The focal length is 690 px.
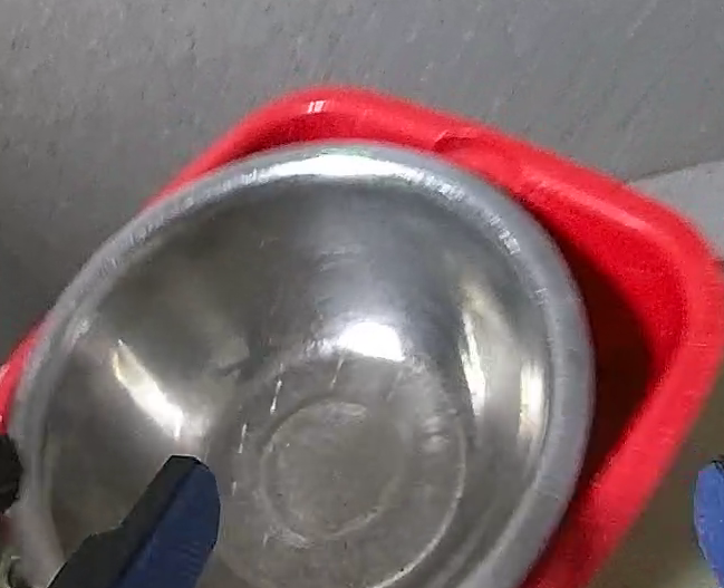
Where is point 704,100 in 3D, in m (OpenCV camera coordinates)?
(0.702, -0.407, 1.261)

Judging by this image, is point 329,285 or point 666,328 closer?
point 666,328

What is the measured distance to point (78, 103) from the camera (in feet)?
3.790

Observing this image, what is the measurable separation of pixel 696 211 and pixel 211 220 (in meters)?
1.330

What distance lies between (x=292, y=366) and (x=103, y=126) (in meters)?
1.088

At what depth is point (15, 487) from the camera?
0.205 metres

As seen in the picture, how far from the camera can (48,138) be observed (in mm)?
1212

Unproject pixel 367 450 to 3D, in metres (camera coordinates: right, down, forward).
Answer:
(0.001, 0.060, 0.261)

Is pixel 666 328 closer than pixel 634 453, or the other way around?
pixel 634 453

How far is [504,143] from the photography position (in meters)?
0.234

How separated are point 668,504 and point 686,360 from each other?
0.075 m

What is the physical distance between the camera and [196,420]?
0.270 m

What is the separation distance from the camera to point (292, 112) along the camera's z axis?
283 millimetres

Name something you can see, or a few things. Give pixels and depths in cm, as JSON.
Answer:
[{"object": "red basin", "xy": [644, 324], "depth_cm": 20.6}]

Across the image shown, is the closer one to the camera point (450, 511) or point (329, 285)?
point (450, 511)

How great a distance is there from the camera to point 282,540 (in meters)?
0.244

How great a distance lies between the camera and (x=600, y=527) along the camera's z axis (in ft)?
0.498

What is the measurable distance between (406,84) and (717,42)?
2.022ft
